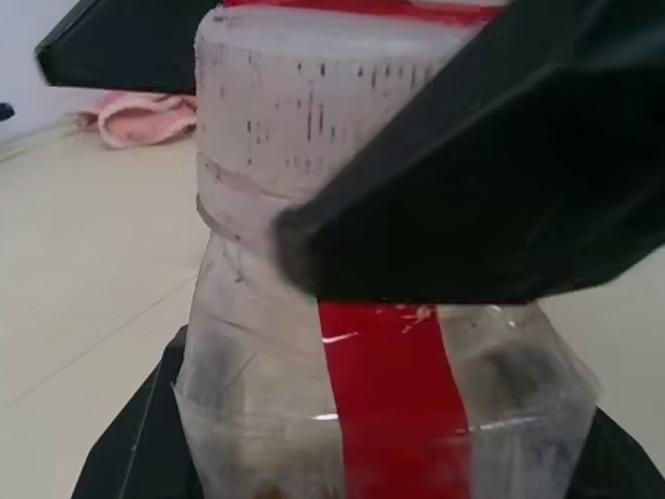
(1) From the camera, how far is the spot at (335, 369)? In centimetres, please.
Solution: Roughly 6.0 cm
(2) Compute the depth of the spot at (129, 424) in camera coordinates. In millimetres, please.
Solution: Roughly 65 mm
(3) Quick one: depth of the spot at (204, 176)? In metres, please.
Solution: Roughly 0.064 m
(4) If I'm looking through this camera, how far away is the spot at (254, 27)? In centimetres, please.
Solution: Roughly 5.8 cm
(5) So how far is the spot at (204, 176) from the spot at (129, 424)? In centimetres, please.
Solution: Roughly 3.0 cm
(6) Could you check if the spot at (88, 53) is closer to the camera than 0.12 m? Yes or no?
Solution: Yes
